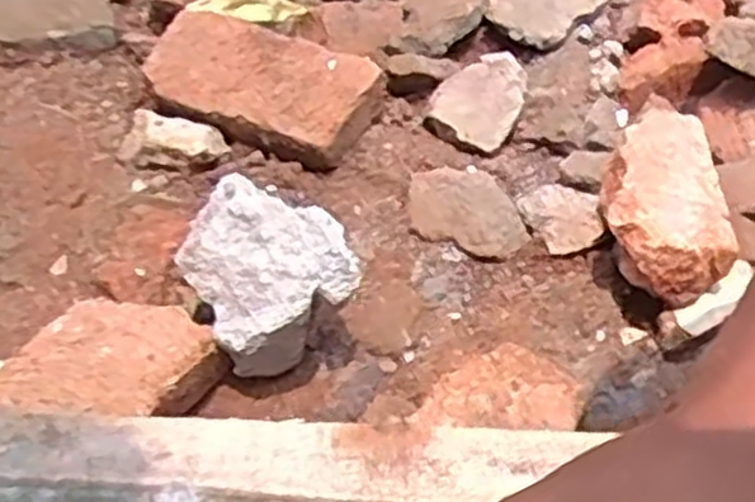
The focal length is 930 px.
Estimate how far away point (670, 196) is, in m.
0.604
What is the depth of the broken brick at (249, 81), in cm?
68.5
